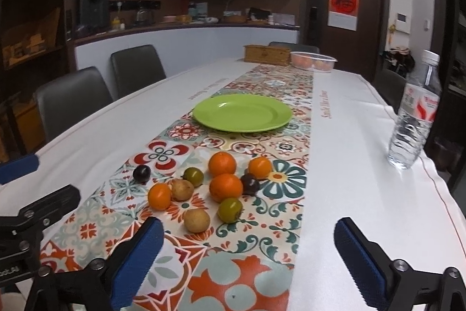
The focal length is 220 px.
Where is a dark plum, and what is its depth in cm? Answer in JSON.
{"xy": [142, 173], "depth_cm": 27.8}
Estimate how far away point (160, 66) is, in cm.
124.2
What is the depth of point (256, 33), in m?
1.90
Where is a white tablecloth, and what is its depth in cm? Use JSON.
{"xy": [369, 194], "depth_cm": 28.2}
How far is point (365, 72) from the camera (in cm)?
216.7
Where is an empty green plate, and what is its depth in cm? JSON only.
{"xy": [242, 114], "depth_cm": 48.8}
